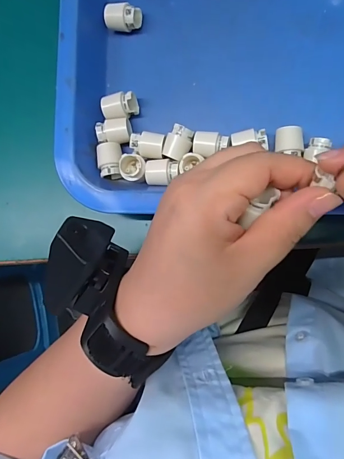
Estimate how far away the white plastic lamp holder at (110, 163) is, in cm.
28.4
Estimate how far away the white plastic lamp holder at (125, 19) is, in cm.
29.0
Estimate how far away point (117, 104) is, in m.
0.274
